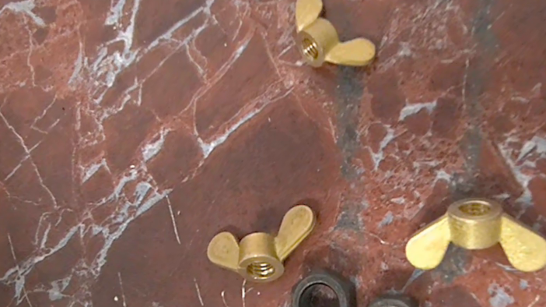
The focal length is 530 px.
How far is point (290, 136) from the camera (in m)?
0.223
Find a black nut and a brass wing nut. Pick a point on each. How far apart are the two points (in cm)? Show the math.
Black nut: pixel (321, 294), depth ≈ 21.3 cm
Brass wing nut: pixel (471, 227), depth ≈ 18.1 cm
Offset across the image ≈ 5.6 cm
Depth offset = 21.3 - 18.1 = 3.2 cm
Total distance = √(offset across the image² + depth offset²) = √(5.6² + 3.2²) = 6.4 cm
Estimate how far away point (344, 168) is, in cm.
21.5
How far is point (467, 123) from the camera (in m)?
0.200
